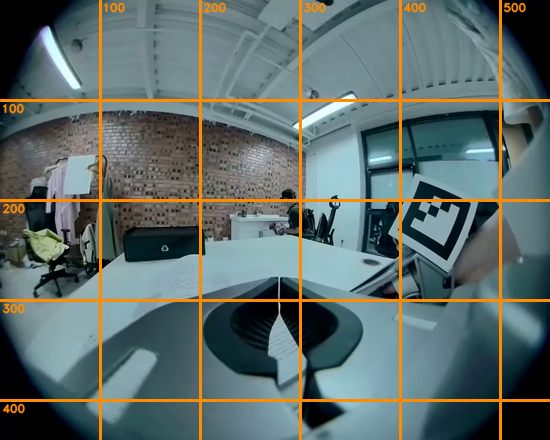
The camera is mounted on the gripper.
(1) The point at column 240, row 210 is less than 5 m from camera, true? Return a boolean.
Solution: true
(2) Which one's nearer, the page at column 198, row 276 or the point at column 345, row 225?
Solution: the page at column 198, row 276
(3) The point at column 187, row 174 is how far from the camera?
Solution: 1.66 m
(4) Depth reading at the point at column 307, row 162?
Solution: 2.98 m
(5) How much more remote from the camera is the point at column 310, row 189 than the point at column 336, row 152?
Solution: 0.58 m
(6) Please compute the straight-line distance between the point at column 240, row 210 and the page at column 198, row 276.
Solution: 2.00 m
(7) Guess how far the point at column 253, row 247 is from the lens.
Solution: 0.51 m
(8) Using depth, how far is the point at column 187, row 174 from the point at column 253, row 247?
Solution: 1.85 m
